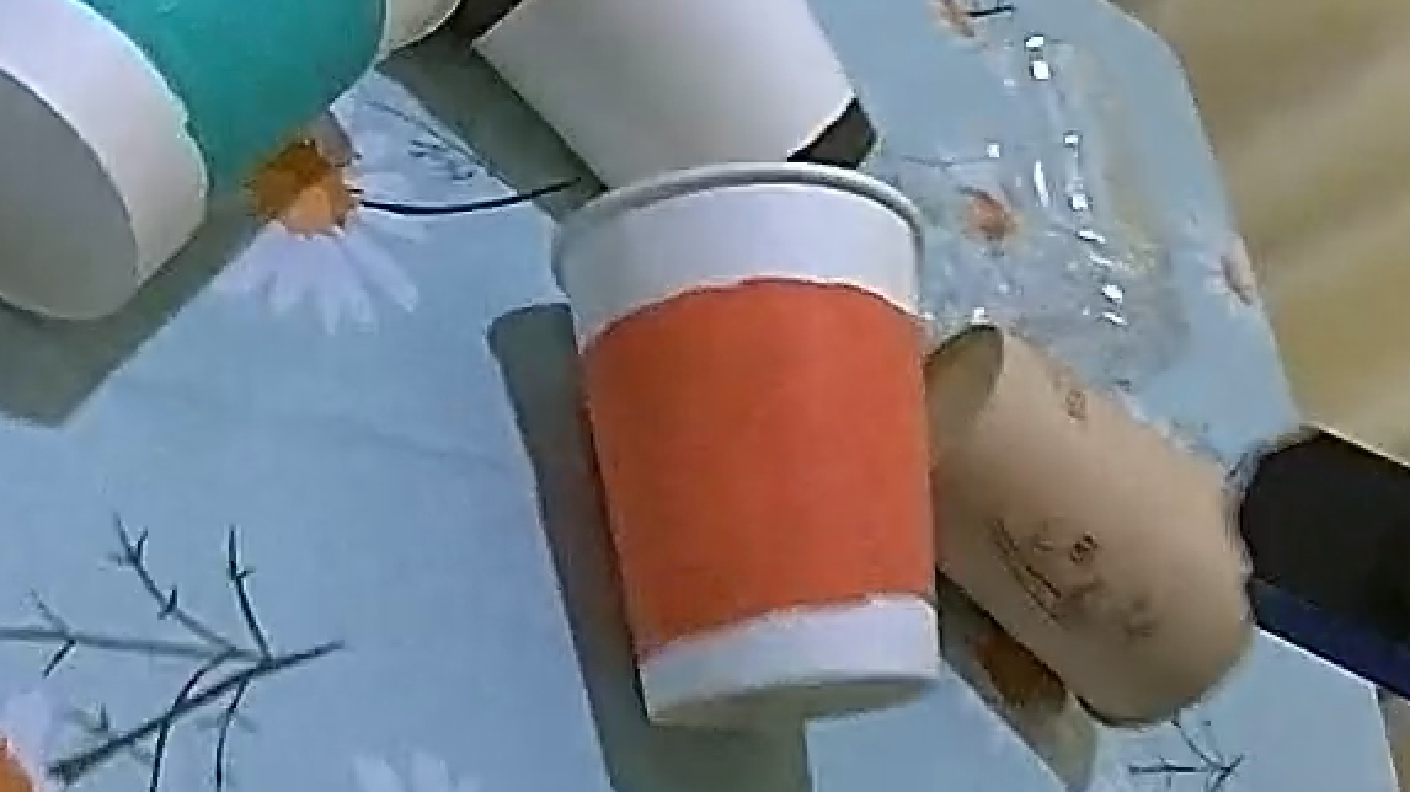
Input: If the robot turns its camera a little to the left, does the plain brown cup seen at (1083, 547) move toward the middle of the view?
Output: No.
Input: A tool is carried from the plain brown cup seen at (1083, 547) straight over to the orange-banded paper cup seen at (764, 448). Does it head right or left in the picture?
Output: Left.
